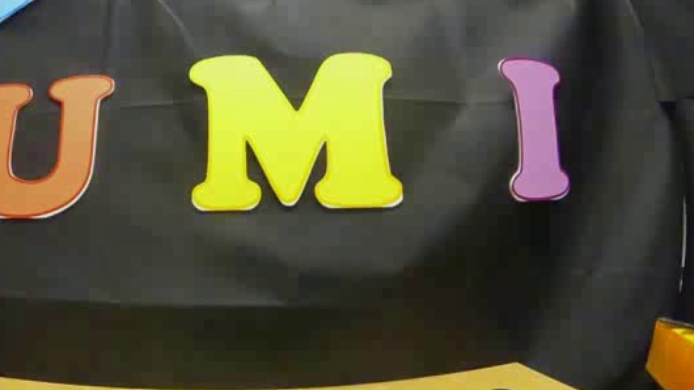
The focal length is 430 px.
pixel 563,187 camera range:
74 cm.
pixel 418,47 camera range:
74 cm.
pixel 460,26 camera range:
78 cm.
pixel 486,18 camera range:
81 cm.
